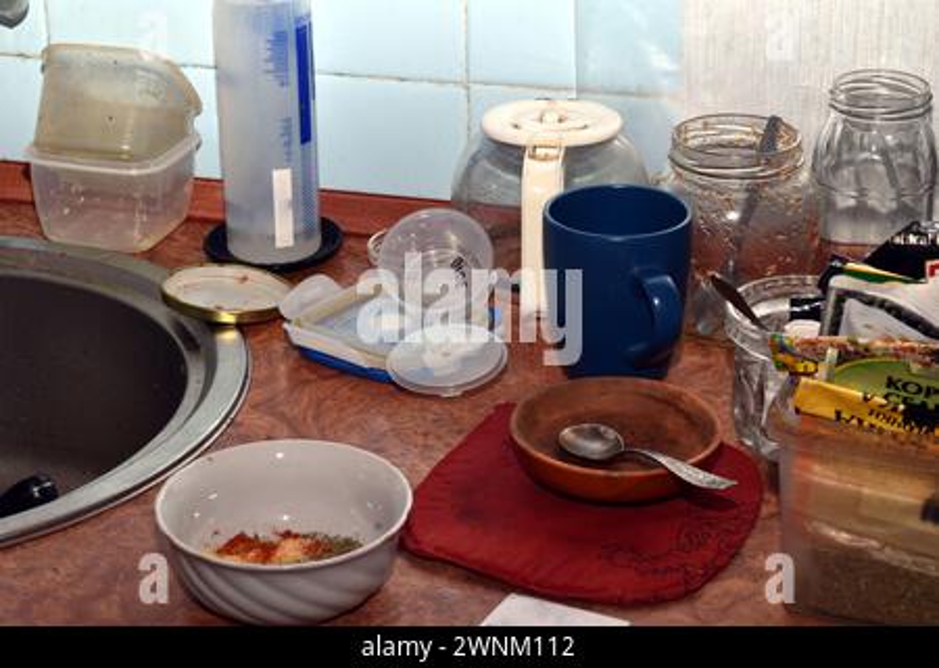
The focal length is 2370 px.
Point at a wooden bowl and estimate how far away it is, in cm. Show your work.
Position in the image: (631, 420)
Opposite edges: (512, 439), (718, 435)
Size in the image = sqrt((718 - 512)^2 + (439 - 435)^2) = 206 px
True size: about 12.5 cm
Depth = focal length * true size / size in the image = 2370 * 12.5 / 206 = 143.8 cm
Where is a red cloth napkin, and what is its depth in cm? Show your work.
Position in the image: (574, 531)
Opposite edges: (416, 510), (741, 543)
Size in the image = sqrt((741 - 416)^2 + (543 - 510)^2) = 327 px
True size: about 18.9 cm
Depth = focal length * true size / size in the image = 2370 * 18.9 / 327 = 137.0 cm
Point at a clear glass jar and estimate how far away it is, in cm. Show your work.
Position in the image: (735, 193)
Opposite edges: (718, 332), (735, 115)
Size in the image = sqrt((735 - 718)^2 + (332 - 115)^2) = 218 px
True size: about 14.4 cm
Depth = focal length * true size / size in the image = 2370 * 14.4 / 218 = 156.6 cm
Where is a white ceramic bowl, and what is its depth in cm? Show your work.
Position in the image: (284, 506)
Opposite edges: (163, 533), (405, 518)
Size in the image = sqrt((405 - 163)^2 + (533 - 518)^2) = 242 px
True size: about 14.0 cm
Depth = focal length * true size / size in the image = 2370 * 14.0 / 242 = 137.1 cm
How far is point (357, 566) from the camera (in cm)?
128.3
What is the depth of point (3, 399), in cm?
174.1
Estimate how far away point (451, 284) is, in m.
1.620
